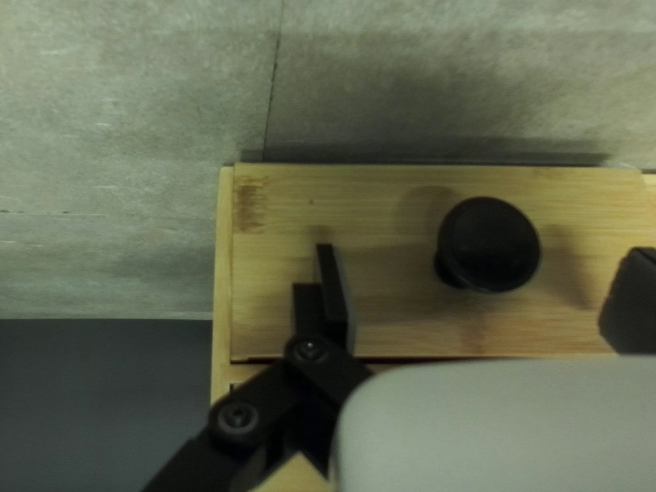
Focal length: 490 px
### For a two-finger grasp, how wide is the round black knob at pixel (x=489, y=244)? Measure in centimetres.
approx. 3.3 centimetres

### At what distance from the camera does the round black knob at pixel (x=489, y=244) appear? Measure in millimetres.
approx. 161 millimetres

